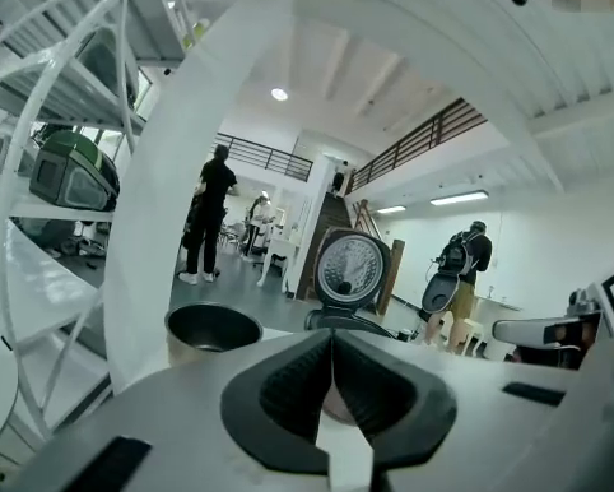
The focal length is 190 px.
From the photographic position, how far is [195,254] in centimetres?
224.1

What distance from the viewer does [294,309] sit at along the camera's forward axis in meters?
2.409

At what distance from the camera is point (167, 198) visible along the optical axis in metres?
0.683

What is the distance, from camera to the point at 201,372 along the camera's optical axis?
6.2 cm

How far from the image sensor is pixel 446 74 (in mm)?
918

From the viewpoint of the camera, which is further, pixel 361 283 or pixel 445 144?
pixel 445 144

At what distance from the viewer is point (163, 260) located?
2.519 ft

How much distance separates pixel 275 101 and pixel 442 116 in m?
5.190

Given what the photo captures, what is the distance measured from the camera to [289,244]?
9.632 feet

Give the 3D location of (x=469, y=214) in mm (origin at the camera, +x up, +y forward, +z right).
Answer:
(558, 2775, 2964)

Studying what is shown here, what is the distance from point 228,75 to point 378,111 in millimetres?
6106

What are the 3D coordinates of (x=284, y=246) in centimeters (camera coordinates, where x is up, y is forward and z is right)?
(-1.1, 294.6, -34.3)

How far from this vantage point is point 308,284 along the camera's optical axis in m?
2.787

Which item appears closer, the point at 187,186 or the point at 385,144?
the point at 187,186

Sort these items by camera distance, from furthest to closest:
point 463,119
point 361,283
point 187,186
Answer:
1. point 463,119
2. point 187,186
3. point 361,283

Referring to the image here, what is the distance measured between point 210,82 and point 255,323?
3.139 ft

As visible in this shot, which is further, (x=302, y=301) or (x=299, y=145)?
(x=299, y=145)

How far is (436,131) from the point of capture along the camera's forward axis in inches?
102.17

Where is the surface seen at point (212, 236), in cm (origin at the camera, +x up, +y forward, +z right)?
(11.2, 228.4, -117.9)

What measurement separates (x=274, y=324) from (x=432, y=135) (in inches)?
151.54

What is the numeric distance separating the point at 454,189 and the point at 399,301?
270.7 centimetres

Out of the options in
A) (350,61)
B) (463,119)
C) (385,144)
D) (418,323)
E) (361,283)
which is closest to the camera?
(361,283)

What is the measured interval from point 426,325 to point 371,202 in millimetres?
3456
